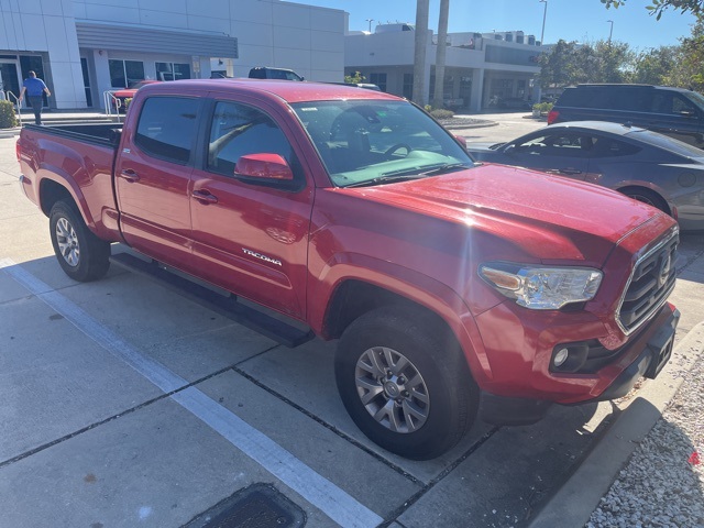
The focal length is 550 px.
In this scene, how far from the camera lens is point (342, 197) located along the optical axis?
3088 mm

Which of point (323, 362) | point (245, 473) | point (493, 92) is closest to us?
point (245, 473)

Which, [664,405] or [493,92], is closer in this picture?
[664,405]

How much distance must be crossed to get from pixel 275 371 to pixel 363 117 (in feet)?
6.32

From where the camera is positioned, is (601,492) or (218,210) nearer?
(601,492)

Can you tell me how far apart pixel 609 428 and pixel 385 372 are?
1.45m

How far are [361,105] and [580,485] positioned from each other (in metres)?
2.77

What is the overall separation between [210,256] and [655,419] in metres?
3.10

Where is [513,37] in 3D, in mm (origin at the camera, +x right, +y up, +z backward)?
(18431, 25853, -63125)

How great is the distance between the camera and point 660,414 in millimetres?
3445

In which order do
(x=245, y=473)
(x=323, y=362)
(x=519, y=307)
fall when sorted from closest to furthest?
(x=519, y=307) < (x=245, y=473) < (x=323, y=362)

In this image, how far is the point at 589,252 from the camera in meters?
2.63

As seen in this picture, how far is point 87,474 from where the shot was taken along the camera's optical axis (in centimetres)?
291

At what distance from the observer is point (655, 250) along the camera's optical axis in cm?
295

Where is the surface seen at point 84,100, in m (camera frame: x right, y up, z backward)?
(-13.76, 8.39, -28.36)

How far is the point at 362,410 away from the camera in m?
3.18

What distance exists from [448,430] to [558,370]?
2.11ft

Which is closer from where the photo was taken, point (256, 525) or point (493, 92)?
point (256, 525)

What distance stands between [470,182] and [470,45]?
50191mm

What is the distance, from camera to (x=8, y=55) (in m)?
26.2

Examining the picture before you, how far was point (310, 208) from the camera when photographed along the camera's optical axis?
3191 millimetres

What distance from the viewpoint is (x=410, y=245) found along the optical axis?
108 inches

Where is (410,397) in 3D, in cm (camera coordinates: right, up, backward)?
(32, -72, -298)
